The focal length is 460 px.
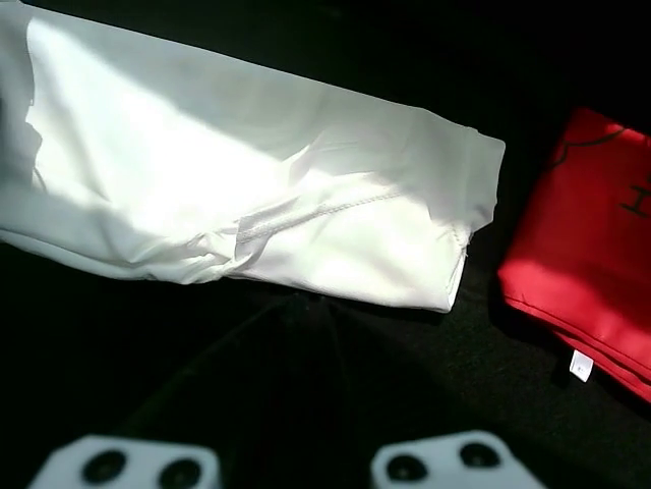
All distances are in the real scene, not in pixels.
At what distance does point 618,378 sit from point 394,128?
21.5 cm

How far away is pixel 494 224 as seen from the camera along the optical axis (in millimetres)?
309

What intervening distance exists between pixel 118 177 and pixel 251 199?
0.080 metres

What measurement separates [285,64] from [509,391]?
25.9 centimetres

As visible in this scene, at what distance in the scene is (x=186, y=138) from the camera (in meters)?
0.287

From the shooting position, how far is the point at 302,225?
0.931ft

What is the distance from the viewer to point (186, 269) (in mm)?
273

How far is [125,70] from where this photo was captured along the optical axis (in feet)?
0.933

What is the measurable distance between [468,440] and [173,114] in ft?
0.861

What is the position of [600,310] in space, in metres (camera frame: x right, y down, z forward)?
(0.172, 0.044, 0.285)

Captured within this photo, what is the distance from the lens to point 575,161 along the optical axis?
11.59 inches

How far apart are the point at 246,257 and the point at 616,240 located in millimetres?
228

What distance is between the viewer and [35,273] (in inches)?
11.16

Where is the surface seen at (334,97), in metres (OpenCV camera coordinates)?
(0.009, -0.090, 0.297)

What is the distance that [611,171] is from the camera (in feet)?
0.962

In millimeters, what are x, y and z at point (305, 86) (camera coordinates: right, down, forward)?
(-10, -97, 296)

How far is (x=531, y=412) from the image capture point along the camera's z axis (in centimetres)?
30.9

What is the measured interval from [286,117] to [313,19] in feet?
0.218
